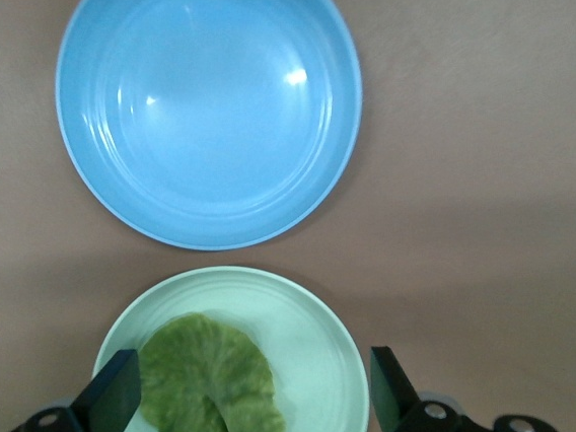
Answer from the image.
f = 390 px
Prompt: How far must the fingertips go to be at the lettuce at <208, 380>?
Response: 14.6cm.

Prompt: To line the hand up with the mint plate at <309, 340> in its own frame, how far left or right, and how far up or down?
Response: 3.3cm to the right, then 5.1cm down.

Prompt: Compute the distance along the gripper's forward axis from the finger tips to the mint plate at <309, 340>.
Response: 12.1cm.

